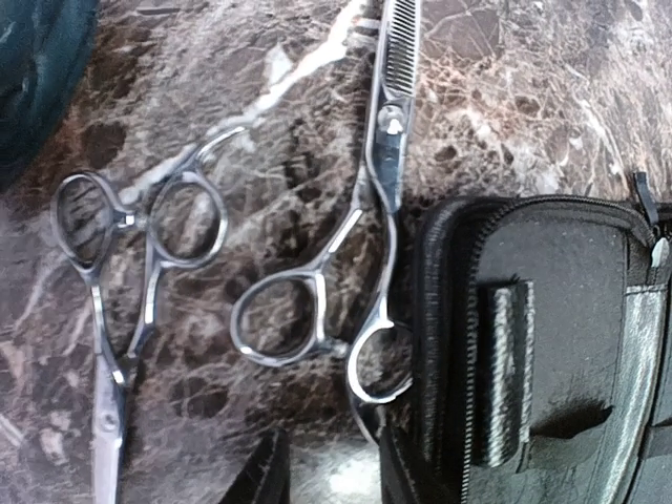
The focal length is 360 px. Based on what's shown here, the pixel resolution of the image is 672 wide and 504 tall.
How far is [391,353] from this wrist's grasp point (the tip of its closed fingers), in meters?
0.031

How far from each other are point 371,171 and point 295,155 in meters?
0.022

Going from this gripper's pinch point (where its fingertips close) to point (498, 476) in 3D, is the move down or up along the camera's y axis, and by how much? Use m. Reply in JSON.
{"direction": "down", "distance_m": 0.020}

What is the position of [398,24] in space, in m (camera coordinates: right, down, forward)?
(0.023, -0.074, 0.100)

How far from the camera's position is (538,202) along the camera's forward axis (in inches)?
3.15

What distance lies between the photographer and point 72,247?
0.094 metres

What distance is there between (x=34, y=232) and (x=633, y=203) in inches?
8.84

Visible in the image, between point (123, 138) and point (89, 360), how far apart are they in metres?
0.072

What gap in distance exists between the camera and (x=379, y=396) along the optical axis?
10.3cm

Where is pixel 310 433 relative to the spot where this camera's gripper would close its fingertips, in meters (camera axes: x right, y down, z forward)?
(-0.008, 0.002, 0.010)

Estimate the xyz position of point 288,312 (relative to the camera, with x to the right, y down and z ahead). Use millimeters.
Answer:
(-11, 17, 100)

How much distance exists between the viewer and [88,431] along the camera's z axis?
9.6cm

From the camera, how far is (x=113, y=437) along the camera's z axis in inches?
3.62

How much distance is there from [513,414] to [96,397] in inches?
4.95

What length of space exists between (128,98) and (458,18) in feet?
0.371

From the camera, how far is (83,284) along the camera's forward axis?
9.6 centimetres

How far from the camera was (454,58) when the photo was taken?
0.334ft

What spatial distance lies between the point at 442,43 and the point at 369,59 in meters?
0.027

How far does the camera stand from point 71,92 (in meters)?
0.075

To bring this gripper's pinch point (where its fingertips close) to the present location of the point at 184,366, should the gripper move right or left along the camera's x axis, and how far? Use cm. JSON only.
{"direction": "left", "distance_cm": 4.5}

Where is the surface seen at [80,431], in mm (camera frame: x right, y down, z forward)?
(-87, 63, 96)

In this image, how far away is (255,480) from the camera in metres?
0.065
